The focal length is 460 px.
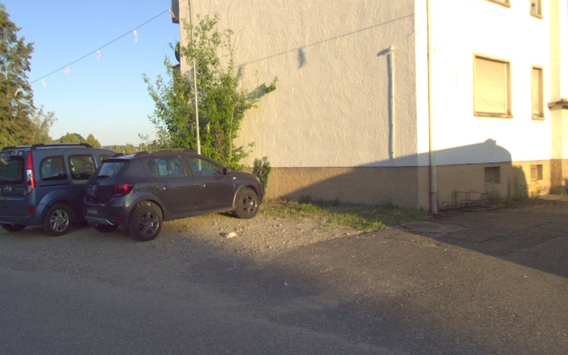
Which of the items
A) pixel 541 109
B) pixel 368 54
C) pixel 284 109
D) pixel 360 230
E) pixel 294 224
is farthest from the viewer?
pixel 541 109

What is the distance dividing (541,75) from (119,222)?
12.2m

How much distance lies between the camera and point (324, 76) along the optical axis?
458 inches

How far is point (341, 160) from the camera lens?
11384mm

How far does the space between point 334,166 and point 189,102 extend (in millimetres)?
4711

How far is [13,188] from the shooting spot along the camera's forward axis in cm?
848

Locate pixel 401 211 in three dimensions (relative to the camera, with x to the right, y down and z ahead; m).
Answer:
(2.31, 0.65, 9.62)

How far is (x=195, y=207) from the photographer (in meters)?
8.87

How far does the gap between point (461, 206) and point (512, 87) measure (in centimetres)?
395

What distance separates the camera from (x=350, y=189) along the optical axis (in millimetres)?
11272

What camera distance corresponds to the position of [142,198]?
7.94 metres

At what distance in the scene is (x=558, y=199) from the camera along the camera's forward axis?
12.6 metres

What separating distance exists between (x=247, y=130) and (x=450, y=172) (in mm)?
5963

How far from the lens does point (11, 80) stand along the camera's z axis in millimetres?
48076

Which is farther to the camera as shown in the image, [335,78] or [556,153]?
[556,153]

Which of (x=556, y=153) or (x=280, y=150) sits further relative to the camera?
(x=556, y=153)

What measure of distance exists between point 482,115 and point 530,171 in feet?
9.55

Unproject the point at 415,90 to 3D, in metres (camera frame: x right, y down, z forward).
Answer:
(2.68, -1.76, 9.84)

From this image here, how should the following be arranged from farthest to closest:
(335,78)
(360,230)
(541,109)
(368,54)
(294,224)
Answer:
(541,109), (335,78), (368,54), (294,224), (360,230)

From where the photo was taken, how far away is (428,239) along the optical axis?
7.26 m

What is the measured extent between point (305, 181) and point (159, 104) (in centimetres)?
482

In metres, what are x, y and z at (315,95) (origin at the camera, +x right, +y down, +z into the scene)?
(0.77, -2.05, 11.92)

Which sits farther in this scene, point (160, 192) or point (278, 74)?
point (278, 74)
